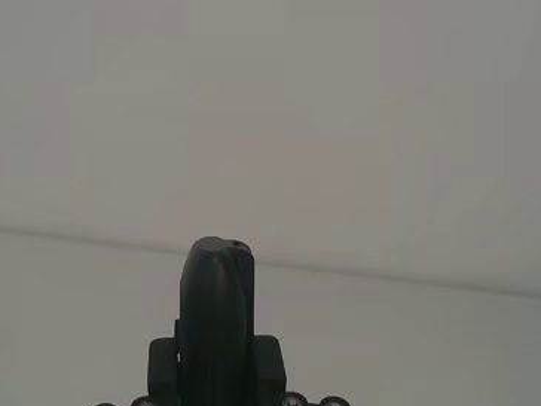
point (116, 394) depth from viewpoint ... 402 millimetres
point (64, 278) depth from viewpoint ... 518 millimetres
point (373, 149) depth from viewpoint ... 556 millimetres
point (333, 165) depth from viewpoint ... 566 millimetres
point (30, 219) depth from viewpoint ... 619 millimetres
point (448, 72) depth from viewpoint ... 523 millimetres
